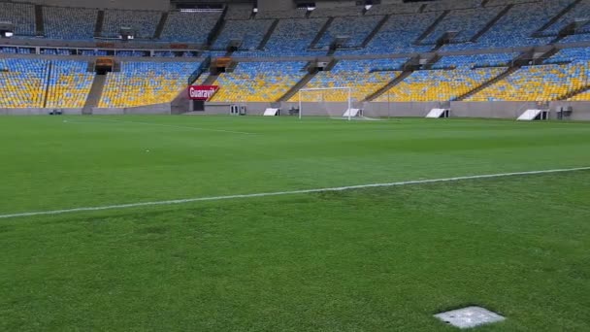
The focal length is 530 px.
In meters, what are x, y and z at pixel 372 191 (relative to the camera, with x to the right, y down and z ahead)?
(1.13, 0.38, 7.69)

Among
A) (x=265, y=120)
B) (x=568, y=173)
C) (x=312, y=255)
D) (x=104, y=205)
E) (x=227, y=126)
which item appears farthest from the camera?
(x=265, y=120)

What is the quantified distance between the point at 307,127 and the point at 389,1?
46.7 meters

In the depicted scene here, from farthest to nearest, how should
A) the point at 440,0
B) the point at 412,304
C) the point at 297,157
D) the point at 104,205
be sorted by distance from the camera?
the point at 440,0
the point at 297,157
the point at 104,205
the point at 412,304

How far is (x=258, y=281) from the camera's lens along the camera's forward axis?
12.7 ft

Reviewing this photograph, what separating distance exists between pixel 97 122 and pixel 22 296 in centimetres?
3192

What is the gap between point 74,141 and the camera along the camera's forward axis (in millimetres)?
18219

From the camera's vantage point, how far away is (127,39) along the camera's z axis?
2623 inches

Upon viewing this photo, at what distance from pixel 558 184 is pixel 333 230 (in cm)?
471

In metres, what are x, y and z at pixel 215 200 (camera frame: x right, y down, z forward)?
(-1.06, 0.46, 7.04)

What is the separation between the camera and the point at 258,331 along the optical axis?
304 centimetres

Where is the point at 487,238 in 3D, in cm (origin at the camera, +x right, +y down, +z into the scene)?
(186, 70, 507)

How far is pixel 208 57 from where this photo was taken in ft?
218

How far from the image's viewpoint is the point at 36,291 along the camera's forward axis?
143 inches

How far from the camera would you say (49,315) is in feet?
10.7

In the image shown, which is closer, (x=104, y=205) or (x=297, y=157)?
(x=104, y=205)

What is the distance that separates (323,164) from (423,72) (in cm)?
4384

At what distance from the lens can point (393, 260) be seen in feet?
14.3

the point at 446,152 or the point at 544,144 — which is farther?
the point at 544,144

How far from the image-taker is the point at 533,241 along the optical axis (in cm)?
496

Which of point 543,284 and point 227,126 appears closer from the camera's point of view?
point 543,284

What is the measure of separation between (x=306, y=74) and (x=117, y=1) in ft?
96.4

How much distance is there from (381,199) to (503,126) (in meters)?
22.4
